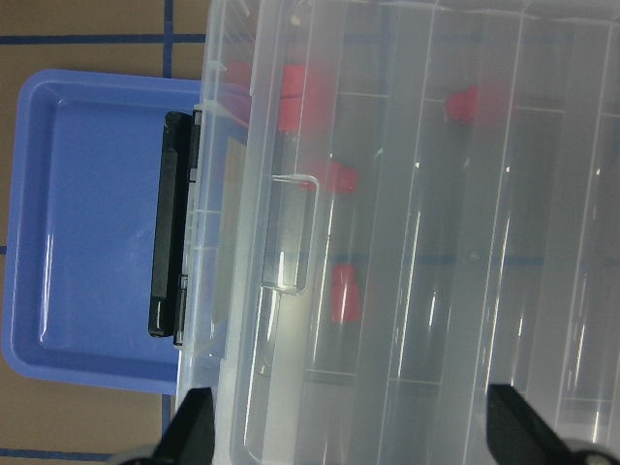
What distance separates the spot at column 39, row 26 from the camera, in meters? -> 0.497 m.
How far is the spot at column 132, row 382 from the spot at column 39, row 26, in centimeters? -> roughly 40.6 cm
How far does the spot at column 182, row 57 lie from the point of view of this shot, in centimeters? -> Roughly 49.0 cm from the viewpoint.
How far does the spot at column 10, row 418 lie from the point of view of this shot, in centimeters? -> 51.4 cm, roughly.
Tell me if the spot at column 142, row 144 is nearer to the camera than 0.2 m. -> no
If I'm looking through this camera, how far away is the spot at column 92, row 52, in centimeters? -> Close to 49.4 cm.
